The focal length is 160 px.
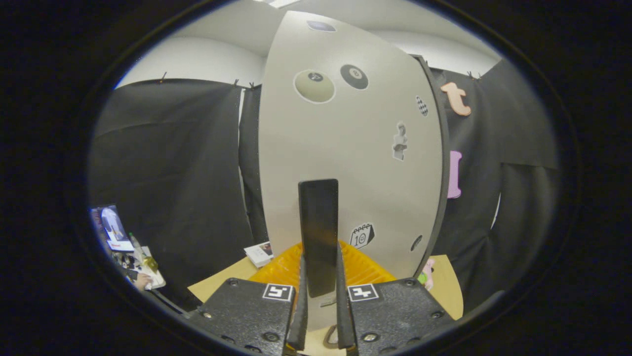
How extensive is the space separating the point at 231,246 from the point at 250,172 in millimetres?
670

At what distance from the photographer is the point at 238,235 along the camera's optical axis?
107.0 cm

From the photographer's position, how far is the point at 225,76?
1129 millimetres

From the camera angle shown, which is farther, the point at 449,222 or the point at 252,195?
the point at 252,195

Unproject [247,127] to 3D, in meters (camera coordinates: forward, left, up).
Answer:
(1.059, 0.551, 0.487)

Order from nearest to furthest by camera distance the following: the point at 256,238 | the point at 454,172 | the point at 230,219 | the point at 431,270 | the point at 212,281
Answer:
the point at 212,281, the point at 431,270, the point at 454,172, the point at 230,219, the point at 256,238

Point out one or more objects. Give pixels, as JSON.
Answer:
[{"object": "orange ribbed tray", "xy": [363, 269]}, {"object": "shoe cabinet door", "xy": [356, 148]}]

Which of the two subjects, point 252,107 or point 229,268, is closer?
point 229,268

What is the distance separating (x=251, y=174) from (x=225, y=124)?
480mm

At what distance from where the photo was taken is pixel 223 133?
95.7 cm

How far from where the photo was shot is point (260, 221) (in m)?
1.13

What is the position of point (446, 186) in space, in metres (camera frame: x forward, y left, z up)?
(0.287, -0.285, -0.006)

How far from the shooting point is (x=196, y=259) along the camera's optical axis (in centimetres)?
81.0

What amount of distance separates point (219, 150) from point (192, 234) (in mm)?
710

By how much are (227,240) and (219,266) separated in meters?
0.29

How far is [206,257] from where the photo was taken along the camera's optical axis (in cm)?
86.9

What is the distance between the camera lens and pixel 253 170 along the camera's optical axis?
3.542ft

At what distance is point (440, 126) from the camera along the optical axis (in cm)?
26.3
